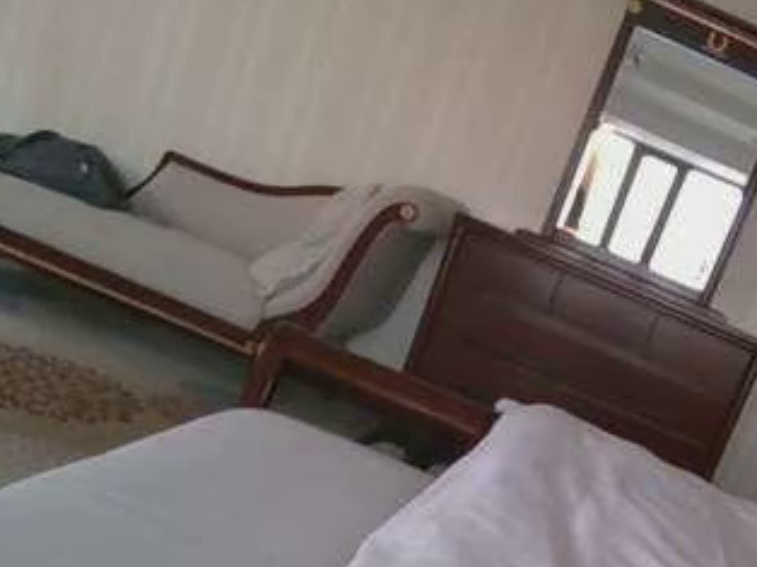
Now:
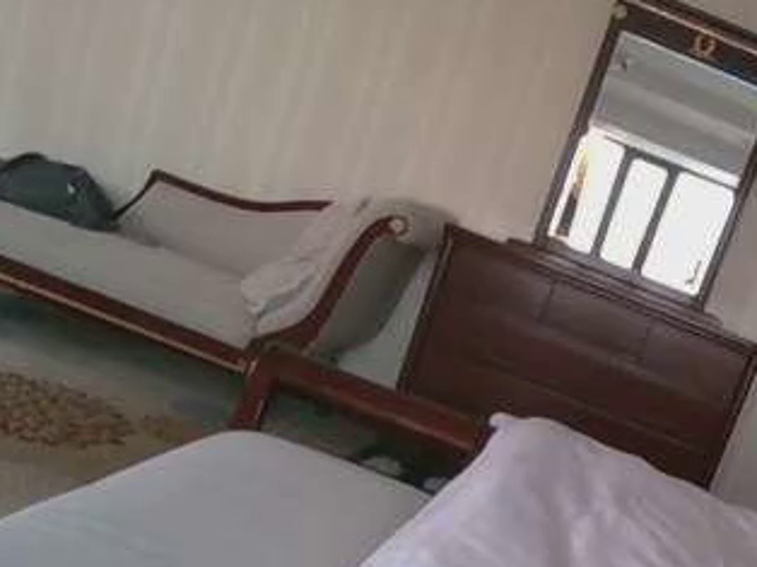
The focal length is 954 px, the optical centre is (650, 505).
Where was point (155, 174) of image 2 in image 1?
[168, 156]
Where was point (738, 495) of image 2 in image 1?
[740, 487]
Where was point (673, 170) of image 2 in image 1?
[683, 166]
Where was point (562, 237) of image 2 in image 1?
[571, 230]
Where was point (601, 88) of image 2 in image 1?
[613, 83]
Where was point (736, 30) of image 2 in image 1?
[750, 28]
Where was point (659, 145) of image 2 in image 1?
[669, 142]
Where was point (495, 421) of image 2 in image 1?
[501, 406]
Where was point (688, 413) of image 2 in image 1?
[691, 406]
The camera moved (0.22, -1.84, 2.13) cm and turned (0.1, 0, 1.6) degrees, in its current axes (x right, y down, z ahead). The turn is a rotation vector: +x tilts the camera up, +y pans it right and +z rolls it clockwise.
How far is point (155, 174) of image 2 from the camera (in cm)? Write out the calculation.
Same point in image 1: (168, 156)
Lens distortion: small
With the camera's turn undone = (168, 156) rotated by (-0.1, 0, -1.6) degrees = (159, 171)
Disparity in x = 159 − 155 = 4 px, too small to triangulate
Depth ≈ 348.7 cm
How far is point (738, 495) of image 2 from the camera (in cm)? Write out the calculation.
Same point in image 1: (740, 487)
Lens distortion: small
With the camera's turn undone = (740, 487) rotated by (-0.1, 0, -1.6) degrees = (739, 486)
Disparity in y = 486 − 495 = -9 px, too small to triangulate
Depth ≈ 383.2 cm
